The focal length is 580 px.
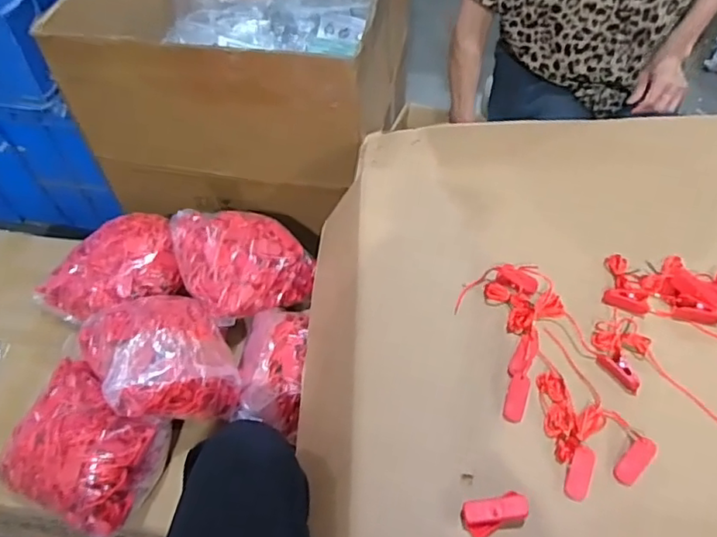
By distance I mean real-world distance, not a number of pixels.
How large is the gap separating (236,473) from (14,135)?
0.88 m

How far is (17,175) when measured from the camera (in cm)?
127.1

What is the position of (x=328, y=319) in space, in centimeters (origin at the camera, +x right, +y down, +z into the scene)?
(-4.0, 6.8, 76.8)

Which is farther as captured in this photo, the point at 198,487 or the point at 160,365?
the point at 160,365

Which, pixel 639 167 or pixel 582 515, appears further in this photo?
pixel 639 167

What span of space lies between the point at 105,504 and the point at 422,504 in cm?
40.1

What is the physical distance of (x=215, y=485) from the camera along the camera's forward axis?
60.7 cm

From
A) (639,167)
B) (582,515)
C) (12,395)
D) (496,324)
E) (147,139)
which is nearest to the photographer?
(582,515)

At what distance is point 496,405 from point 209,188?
2.479 ft

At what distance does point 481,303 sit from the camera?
2.296ft

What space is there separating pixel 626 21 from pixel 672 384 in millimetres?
540

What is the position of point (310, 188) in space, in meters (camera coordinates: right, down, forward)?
(-0.085, -0.141, 1.025)

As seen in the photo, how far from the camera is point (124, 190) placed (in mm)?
1137

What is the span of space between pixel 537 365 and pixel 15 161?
3.714ft

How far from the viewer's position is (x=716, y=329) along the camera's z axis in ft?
2.20

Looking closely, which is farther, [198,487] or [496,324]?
[496,324]

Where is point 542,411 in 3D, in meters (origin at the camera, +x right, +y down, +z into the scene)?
(0.196, 0.153, 0.620)

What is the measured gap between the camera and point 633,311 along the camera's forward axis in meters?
0.68

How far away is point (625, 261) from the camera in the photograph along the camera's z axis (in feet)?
2.31

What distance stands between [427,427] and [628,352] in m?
0.24

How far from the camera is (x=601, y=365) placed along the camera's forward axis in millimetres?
648

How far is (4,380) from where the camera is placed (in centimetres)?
90.6

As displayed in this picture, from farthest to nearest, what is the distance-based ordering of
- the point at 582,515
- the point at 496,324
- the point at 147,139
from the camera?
the point at 147,139, the point at 496,324, the point at 582,515
